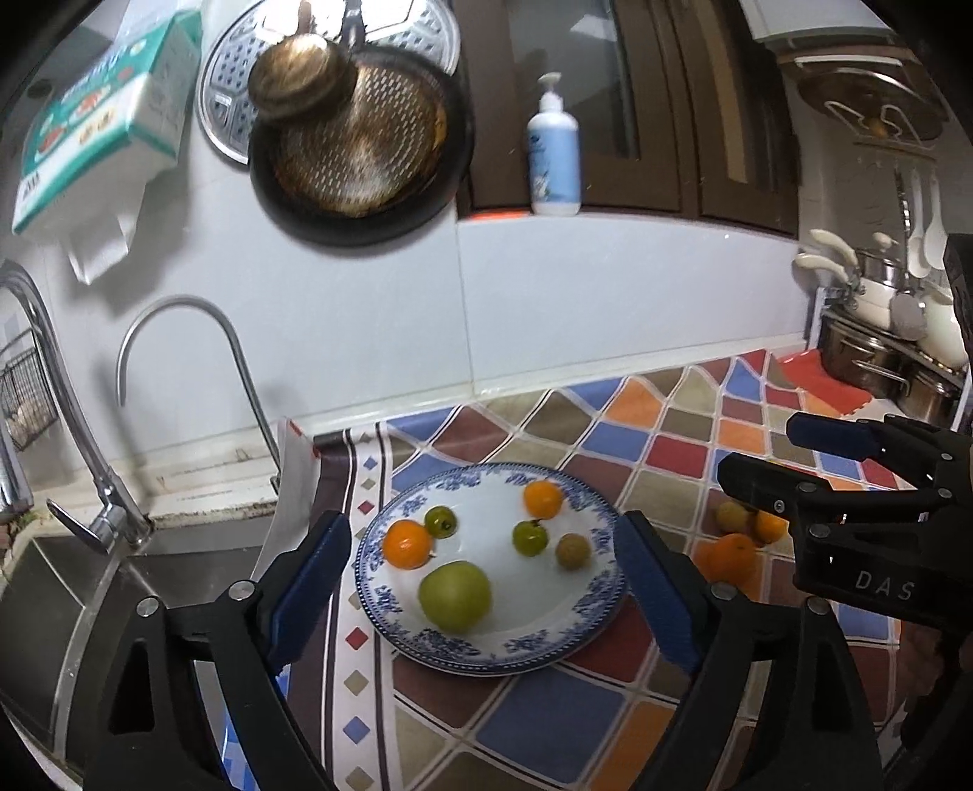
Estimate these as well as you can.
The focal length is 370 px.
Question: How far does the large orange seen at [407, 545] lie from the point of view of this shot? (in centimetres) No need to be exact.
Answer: About 27 centimetres

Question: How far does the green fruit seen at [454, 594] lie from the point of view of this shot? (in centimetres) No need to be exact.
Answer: About 21 centimetres

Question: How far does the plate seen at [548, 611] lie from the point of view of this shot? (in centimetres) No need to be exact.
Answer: About 23 centimetres

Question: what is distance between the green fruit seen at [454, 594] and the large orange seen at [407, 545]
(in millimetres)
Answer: About 69 millimetres

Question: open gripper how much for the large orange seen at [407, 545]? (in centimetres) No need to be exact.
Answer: About 4 centimetres

